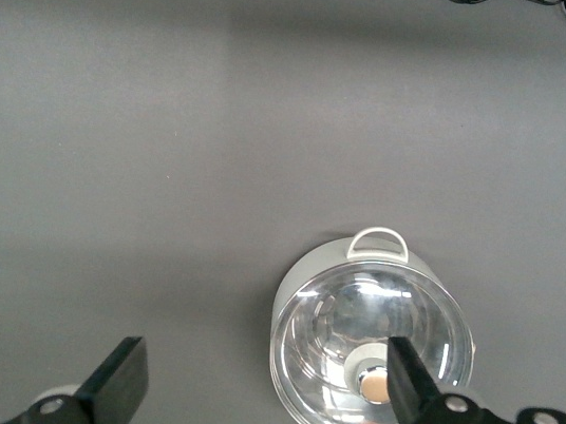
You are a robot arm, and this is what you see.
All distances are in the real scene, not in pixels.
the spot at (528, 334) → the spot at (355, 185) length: 34.9 cm
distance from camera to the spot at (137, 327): 63.0 cm
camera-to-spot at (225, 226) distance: 60.1 cm
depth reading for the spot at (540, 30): 54.5 cm
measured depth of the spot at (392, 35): 55.3 cm
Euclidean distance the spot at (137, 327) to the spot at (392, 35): 56.7 cm
